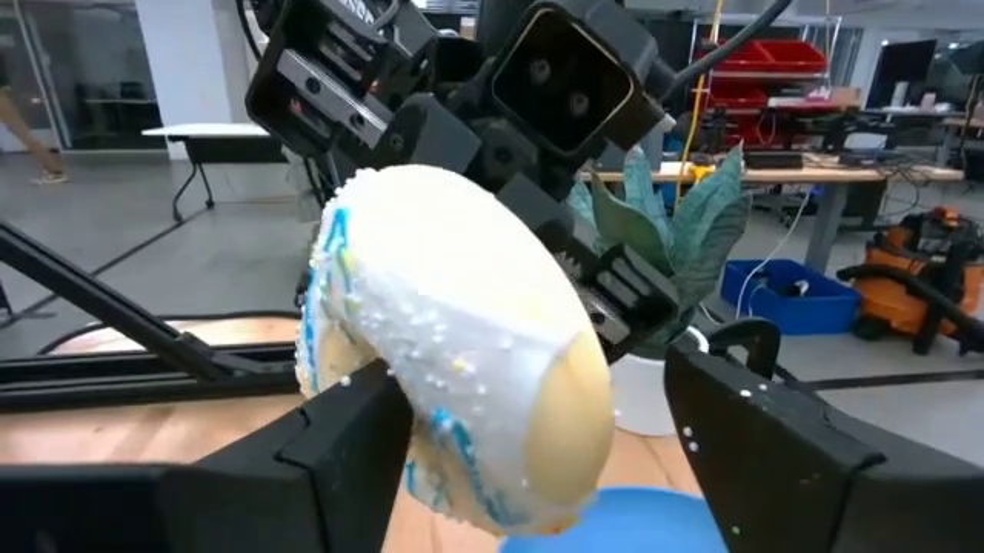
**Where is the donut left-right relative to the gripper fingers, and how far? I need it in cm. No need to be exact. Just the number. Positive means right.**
-2

